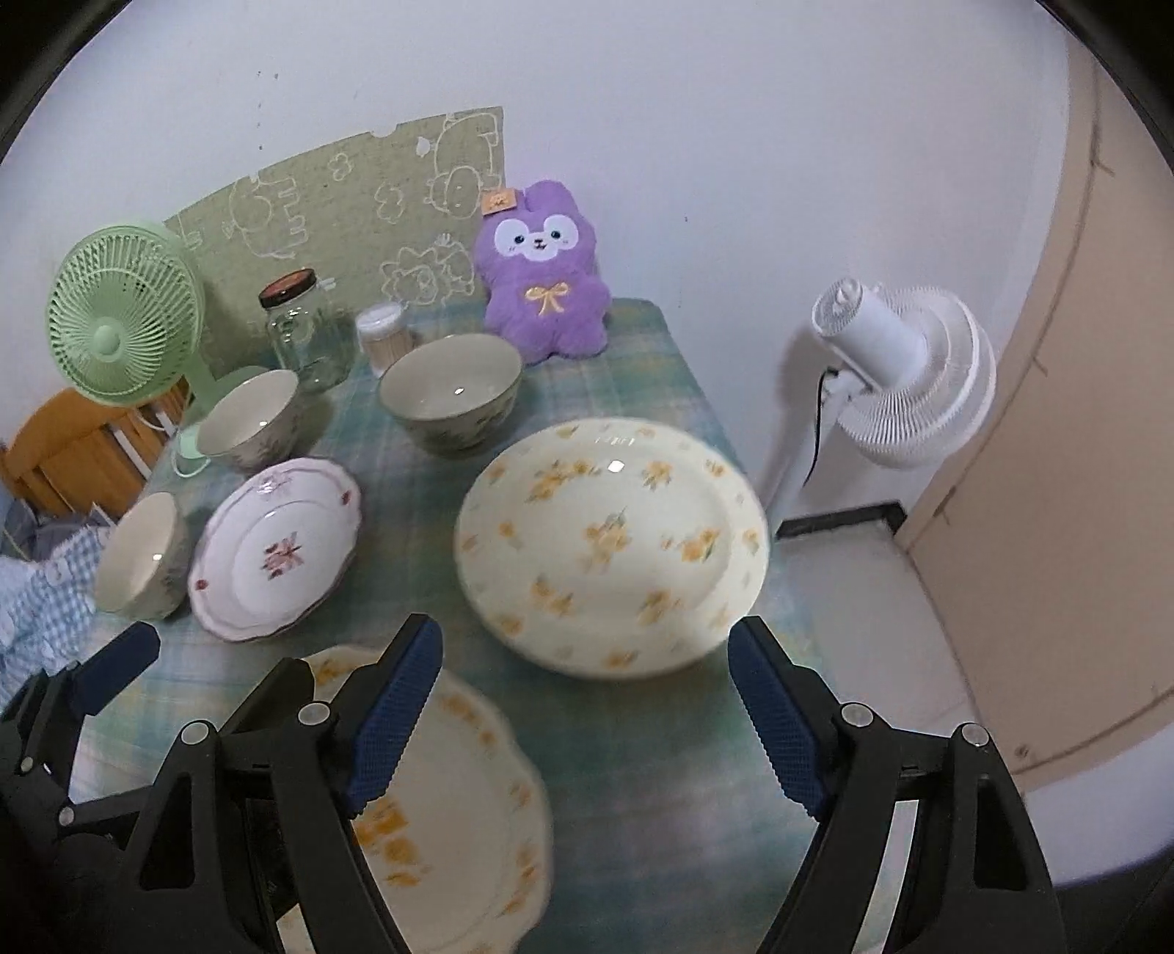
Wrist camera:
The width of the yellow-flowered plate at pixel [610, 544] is 0.206 meters.
